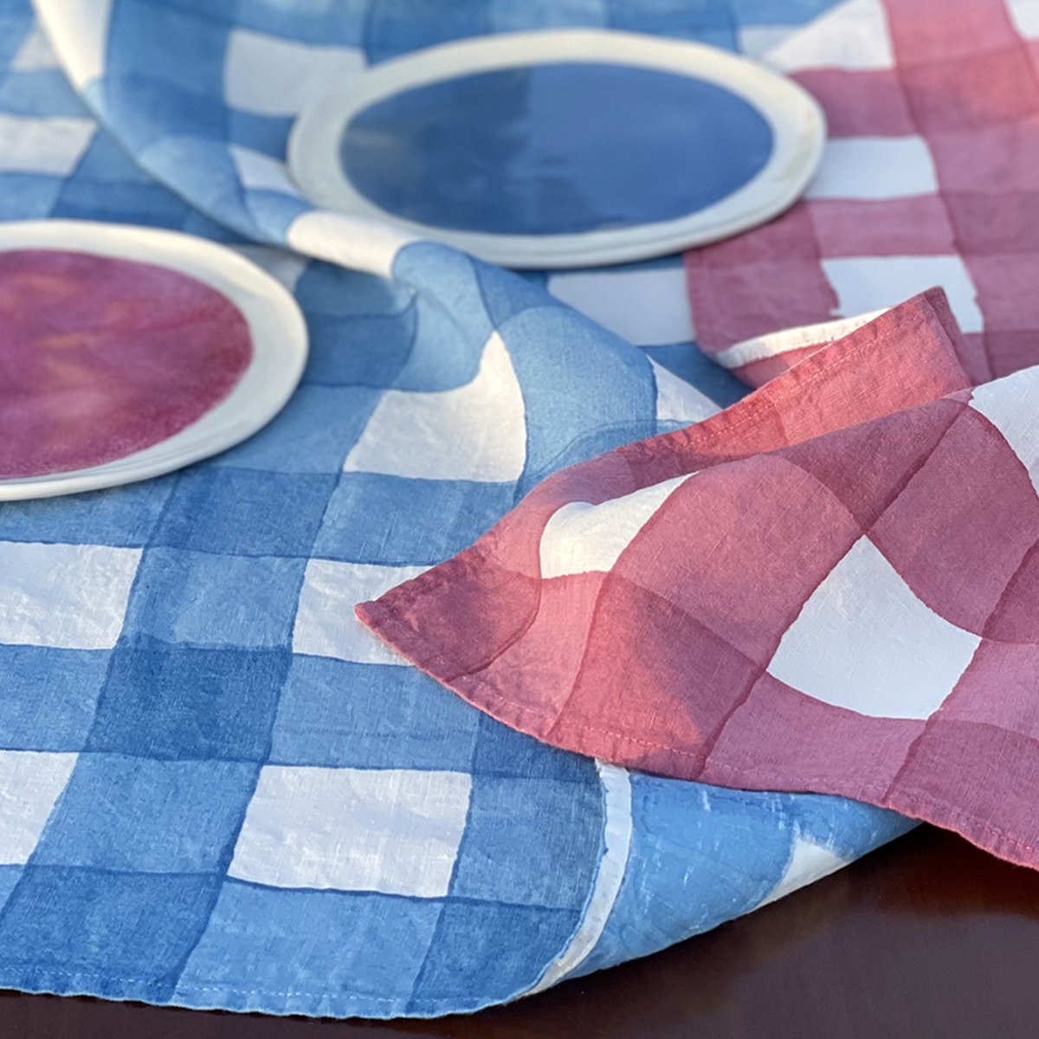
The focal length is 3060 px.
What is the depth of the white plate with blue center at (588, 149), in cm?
146.5
